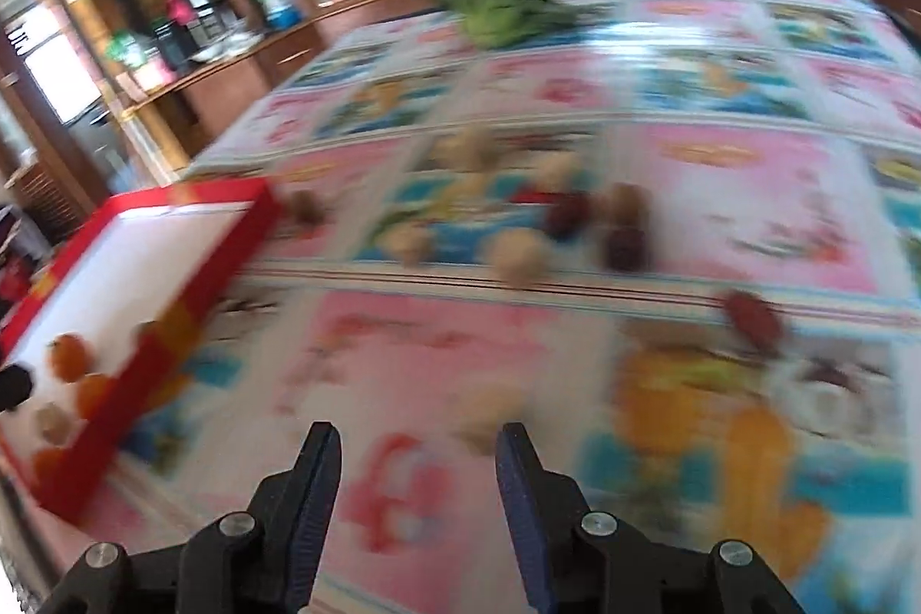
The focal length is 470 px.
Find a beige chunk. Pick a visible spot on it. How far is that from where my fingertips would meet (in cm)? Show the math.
Where the fingertips would meet: pixel (421, 441), depth ≈ 12.9 cm
Beige chunk: pixel (519, 255), depth ≈ 18.8 cm
Forward = object depth - fingertip depth = 18.8 - 12.9 = 5.9 cm
Right of the fingertips ≈ 4.0 cm
Down from the fingertips ≈ -5.9 cm
Total distance = √(forward² + right² + down²) = √(5.9² + 4.0² + (-5.9)²) = 9.3 cm
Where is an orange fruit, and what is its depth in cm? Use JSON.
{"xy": [70, 355], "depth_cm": 25.4}
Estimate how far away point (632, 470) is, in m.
0.132
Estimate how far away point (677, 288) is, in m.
0.170
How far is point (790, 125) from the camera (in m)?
0.206
